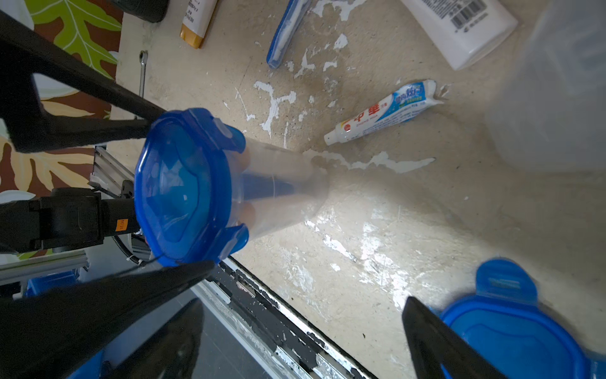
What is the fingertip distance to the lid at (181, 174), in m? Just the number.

0.089

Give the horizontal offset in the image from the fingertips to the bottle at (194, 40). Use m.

left: 0.165

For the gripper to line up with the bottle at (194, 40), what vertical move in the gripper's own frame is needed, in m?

up: 0.131

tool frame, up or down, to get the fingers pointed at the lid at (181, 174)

up

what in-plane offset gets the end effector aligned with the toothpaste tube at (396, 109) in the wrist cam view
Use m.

right: 0.080, up: 0.063

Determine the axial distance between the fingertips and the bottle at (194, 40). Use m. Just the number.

0.318

